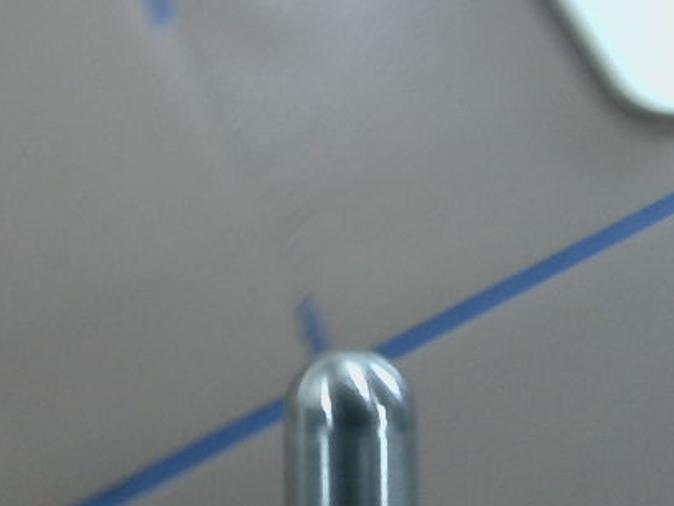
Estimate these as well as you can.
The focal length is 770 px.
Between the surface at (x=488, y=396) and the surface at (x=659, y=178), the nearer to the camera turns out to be the surface at (x=488, y=396).
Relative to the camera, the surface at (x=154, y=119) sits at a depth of 38.1 centimeters.
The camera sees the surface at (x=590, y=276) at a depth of 39.8 centimeters.
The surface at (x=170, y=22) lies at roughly 40.0 centimeters from the camera.
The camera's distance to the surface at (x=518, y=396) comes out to 37.1 centimeters.
